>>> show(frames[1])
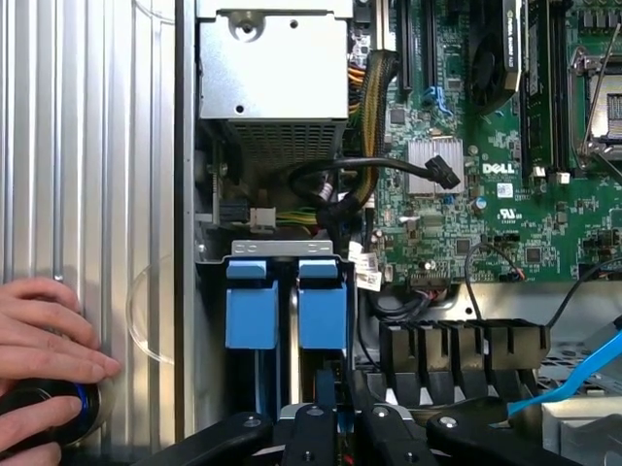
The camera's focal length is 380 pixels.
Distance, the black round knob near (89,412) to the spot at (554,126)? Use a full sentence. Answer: The distance from the black round knob near (89,412) to the spot at (554,126) is 0.423 m.
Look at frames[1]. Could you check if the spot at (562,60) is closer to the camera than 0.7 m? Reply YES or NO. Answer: YES
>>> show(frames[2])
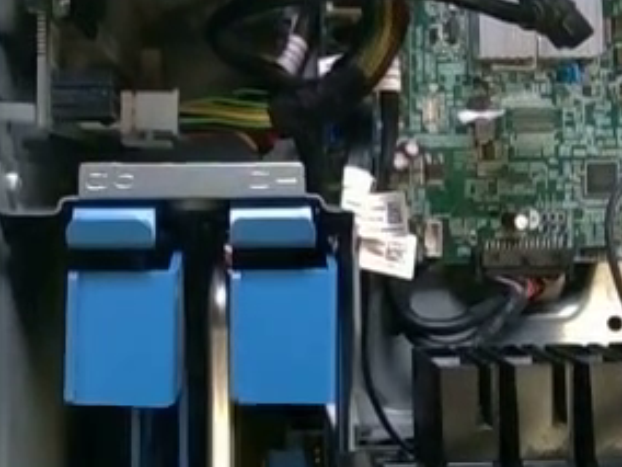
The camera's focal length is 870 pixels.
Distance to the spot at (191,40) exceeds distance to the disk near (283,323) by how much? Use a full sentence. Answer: Measured from the camera, the spot at (191,40) sits behind the disk near (283,323) by 0.123 m.
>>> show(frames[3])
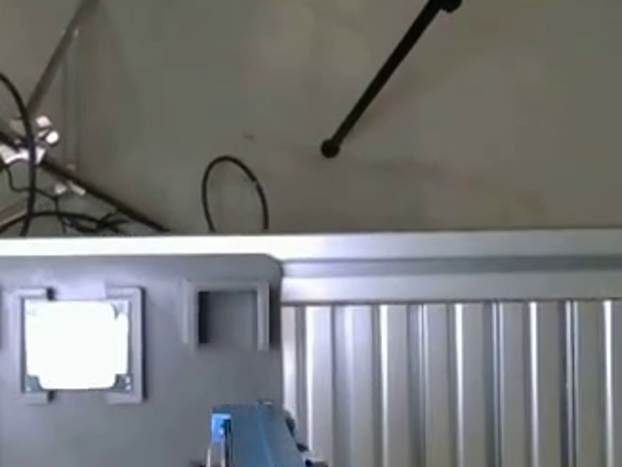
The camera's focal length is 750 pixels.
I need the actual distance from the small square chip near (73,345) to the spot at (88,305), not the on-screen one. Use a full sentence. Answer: The real-world distance between the small square chip near (73,345) and the spot at (88,305) is approximately 0.021 m.
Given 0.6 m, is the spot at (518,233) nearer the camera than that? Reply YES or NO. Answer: YES
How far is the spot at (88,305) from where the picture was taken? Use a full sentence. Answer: Seen from the camera, the spot at (88,305) lies at a depth of 0.361 m.
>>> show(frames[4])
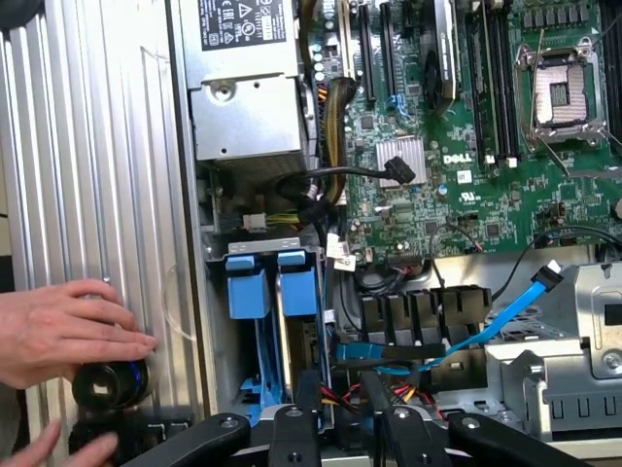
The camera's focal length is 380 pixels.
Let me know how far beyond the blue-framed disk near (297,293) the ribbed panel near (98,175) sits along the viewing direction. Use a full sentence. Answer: Relative to the blue-framed disk near (297,293), the ribbed panel near (98,175) is further back by 0.174 m.
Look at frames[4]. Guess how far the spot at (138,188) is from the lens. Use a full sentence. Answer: Along the camera's viewing axis, the spot at (138,188) is 0.413 m out.
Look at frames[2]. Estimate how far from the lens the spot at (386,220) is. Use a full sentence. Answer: The spot at (386,220) lies at roughly 0.254 m from the camera.
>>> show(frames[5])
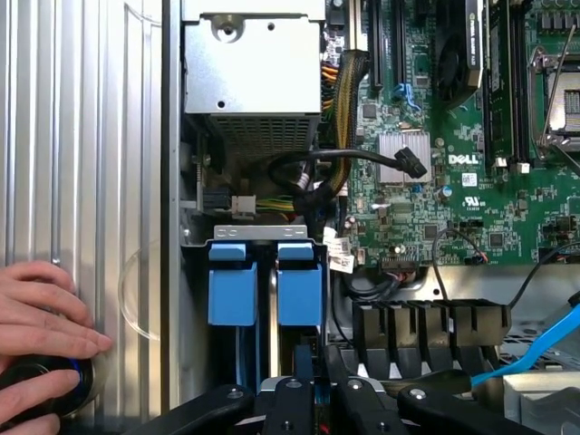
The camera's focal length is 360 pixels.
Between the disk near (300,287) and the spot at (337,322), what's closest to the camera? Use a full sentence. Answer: Of the disk near (300,287) and the spot at (337,322), the one in front from the camera's view is the disk near (300,287).
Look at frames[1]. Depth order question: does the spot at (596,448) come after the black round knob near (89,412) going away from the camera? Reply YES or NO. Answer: NO
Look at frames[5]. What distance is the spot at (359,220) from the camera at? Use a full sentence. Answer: The distance between the lens and the spot at (359,220) is 0.313 m.
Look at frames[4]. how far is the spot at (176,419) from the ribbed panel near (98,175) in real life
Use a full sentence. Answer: Measured in 3D, the distance from the ribbed panel near (98,175) to the spot at (176,419) is 0.275 m.
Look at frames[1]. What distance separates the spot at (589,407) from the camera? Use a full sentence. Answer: Measured from the camera, the spot at (589,407) is 0.230 m away.
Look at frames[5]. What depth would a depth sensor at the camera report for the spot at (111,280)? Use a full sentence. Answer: Looking through the camera, the spot at (111,280) is about 0.331 m away.
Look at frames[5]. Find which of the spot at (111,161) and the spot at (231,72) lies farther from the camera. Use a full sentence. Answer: Between the spot at (111,161) and the spot at (231,72), the more distant from the lens is the spot at (111,161).
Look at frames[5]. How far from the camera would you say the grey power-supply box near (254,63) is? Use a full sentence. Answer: The grey power-supply box near (254,63) has a depth from the camera of 0.165 m.
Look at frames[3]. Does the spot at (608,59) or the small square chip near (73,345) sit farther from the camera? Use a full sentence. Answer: Measured from the camera, the farther of the spot at (608,59) and the small square chip near (73,345) is the spot at (608,59).
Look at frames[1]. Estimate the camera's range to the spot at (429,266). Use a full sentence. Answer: Measured from the camera, the spot at (429,266) is 0.310 m away.
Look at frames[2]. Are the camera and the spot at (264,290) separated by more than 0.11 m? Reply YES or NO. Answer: YES
